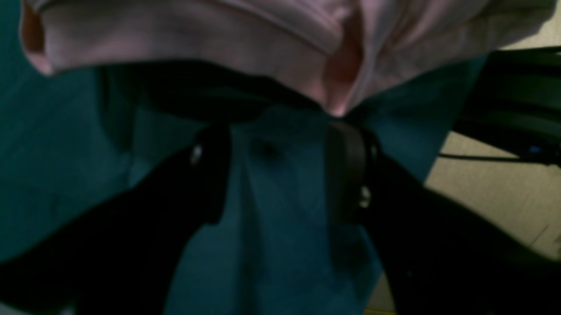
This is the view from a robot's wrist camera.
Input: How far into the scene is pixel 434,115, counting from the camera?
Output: Approx. 13.4 cm
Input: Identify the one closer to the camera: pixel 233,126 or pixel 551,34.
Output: Pixel 233,126
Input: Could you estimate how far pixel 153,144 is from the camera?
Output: Approx. 13.2 cm
